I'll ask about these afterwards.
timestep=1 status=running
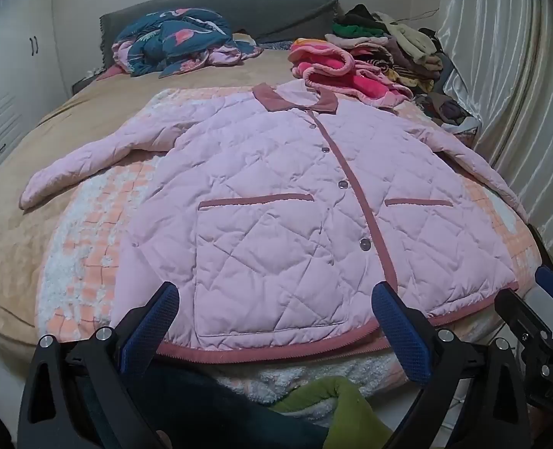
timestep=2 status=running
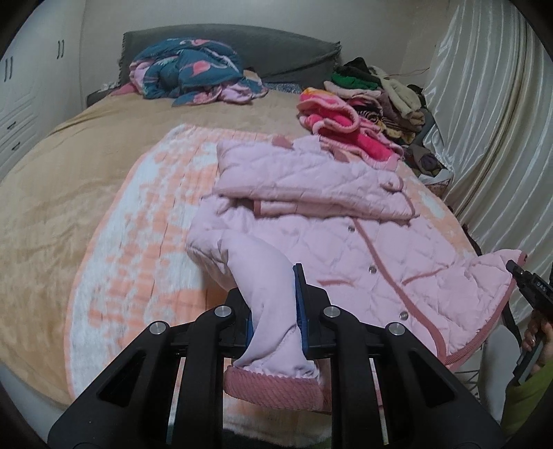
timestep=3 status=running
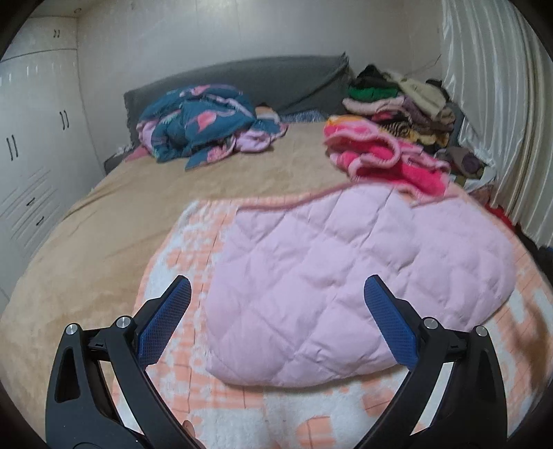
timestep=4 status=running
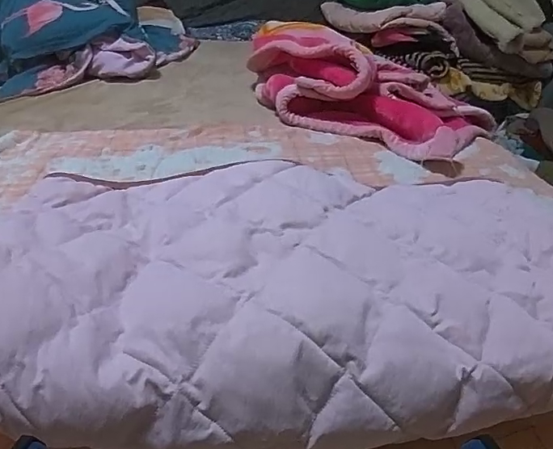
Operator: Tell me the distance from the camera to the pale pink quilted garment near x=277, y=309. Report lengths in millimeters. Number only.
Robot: 292
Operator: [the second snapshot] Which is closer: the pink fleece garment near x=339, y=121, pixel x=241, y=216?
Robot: pixel x=241, y=216
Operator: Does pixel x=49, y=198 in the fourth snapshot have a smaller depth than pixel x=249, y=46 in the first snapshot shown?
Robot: yep
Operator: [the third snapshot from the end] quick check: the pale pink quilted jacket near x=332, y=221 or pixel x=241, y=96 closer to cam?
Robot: pale pink quilted jacket near x=332, y=221
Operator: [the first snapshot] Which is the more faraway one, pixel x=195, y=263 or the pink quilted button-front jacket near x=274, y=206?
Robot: pink quilted button-front jacket near x=274, y=206
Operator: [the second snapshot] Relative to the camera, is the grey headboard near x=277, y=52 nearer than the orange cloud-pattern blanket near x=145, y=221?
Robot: nope
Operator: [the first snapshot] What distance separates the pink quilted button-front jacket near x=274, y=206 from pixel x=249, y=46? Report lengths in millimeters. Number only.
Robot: 1446
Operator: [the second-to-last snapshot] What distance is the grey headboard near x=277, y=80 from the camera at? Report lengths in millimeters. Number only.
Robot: 1577
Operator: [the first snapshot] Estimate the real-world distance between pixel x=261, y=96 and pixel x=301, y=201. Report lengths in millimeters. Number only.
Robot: 397
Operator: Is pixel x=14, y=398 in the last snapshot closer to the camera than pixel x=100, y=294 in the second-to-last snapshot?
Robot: yep
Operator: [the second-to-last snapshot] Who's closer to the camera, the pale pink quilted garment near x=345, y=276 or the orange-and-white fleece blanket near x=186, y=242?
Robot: pale pink quilted garment
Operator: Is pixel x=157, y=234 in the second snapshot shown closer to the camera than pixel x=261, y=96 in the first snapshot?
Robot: yep
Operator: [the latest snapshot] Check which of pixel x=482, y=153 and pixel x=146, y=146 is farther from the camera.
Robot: pixel x=482, y=153
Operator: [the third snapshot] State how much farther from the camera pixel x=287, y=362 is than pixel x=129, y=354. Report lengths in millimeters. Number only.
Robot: 137
